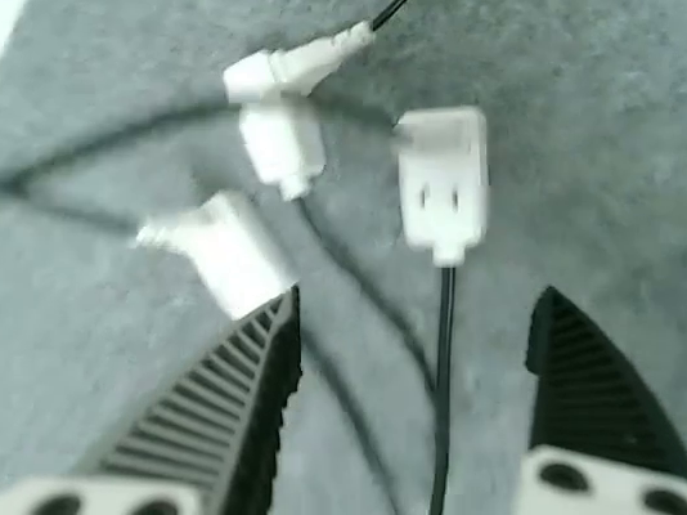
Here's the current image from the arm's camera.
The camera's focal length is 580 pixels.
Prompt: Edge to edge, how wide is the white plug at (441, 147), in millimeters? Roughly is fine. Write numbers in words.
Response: twenty-nine millimetres

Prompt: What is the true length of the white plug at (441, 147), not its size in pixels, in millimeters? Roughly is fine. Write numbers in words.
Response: fifty-four millimetres

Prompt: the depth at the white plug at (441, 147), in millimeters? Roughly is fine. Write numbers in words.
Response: one hundred ninety-five millimetres

